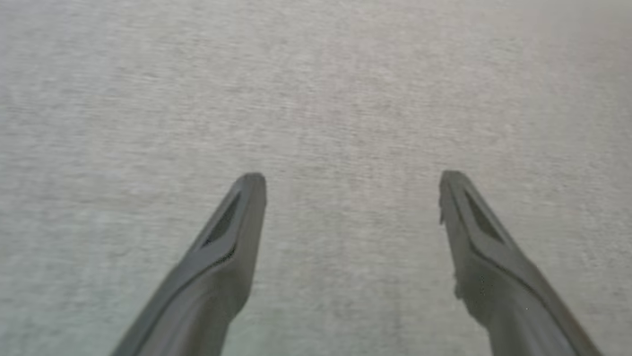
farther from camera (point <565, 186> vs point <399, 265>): point <565, 186>
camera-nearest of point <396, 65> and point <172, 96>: point <172, 96>
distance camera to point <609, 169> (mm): 166
